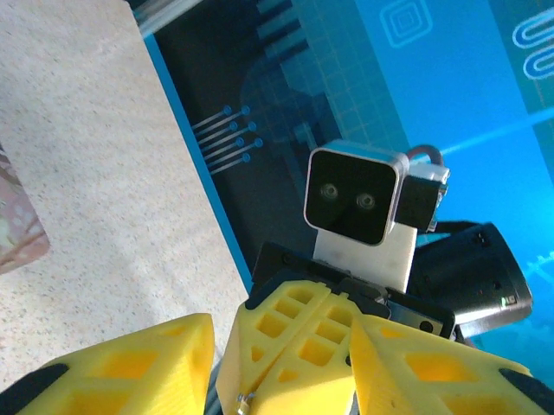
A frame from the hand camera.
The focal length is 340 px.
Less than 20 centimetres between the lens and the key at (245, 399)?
yes
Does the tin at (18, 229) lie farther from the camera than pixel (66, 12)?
no
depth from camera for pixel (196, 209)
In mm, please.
About 661 millimetres from the camera.
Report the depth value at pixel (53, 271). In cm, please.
Looks like 36.8 centimetres.
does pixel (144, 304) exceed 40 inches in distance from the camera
no
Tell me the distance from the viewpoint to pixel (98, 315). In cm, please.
39.9 centimetres, roughly.
